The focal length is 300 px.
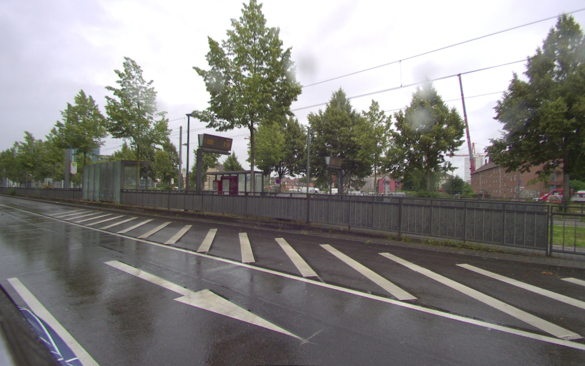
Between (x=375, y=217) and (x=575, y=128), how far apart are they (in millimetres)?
23129

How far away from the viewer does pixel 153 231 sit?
10.3 meters

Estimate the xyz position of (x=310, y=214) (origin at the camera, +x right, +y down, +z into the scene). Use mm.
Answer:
(680, 982, 9321)

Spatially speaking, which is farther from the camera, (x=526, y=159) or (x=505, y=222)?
(x=526, y=159)

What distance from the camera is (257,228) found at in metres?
10.1

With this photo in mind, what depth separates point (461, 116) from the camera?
27995 mm

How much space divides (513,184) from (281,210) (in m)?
82.8

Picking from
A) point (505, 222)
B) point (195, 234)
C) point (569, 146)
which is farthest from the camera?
point (569, 146)

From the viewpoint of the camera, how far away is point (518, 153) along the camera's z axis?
25.4 meters

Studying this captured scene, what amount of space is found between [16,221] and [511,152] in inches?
1297

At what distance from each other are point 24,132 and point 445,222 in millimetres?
47574

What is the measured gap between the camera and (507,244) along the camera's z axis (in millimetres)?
6092

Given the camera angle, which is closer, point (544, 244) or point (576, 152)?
point (544, 244)

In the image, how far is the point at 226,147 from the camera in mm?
14609

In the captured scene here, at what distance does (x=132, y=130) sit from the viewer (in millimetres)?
17092

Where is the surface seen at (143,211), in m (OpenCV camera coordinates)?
(-7.66, 1.51, 16.15)

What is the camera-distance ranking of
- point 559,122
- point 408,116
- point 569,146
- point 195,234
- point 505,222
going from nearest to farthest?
point 505,222 → point 195,234 → point 559,122 → point 569,146 → point 408,116

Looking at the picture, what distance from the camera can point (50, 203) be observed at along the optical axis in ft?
88.5

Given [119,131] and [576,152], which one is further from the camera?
[576,152]

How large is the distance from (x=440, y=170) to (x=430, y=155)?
2.73 meters

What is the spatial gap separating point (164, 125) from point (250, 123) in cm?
909

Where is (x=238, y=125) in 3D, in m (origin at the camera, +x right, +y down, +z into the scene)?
(-1.77, -1.98, 10.95)

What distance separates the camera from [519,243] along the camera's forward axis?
6022 mm
